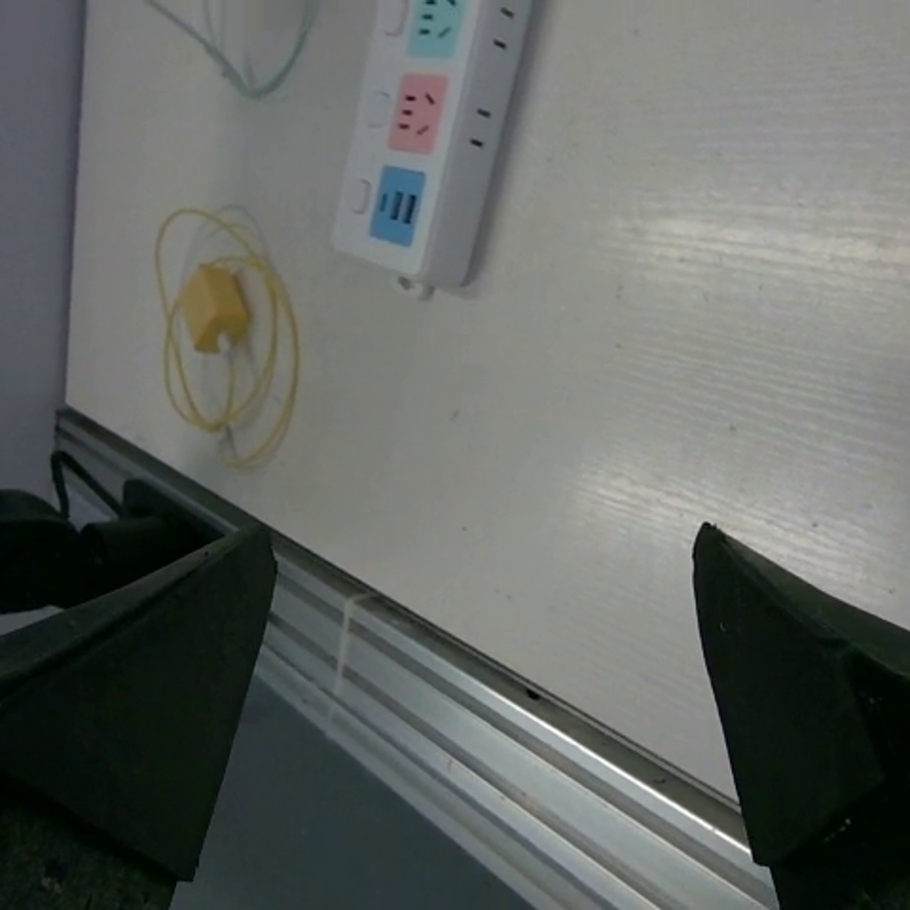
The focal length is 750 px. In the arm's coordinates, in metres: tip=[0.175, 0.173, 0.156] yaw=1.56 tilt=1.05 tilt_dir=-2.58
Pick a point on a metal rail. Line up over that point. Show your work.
Metal rail: at (510, 704)
Going straight down, the gripper lands at: (793, 486)
Error right in the picture ~ -0.131 m
Error up in the picture ~ -0.113 m
Picture right, in the arm's axes = (cos(yaw), sin(yaw)) = (cos(1.56), sin(1.56)) = (0.011, 1.000)
Picture up, in the arm's axes = (-sin(yaw), cos(yaw)) = (-1.000, 0.011)
Move = error right * picture right + error up * picture up = -0.131 * (0.011, 1.000) + (-0.113) * (-1.000, 0.011) = (0.112, -0.132) m
Target = tip + move = (0.175, 0.173) + (0.112, -0.132) = (0.287, 0.041) m
Length of the move = sqrt(0.112**2 + (-0.132)**2) = 0.173 m
Lined up before moving (within 0.02 m)? 0.173 >= 0.02, so no
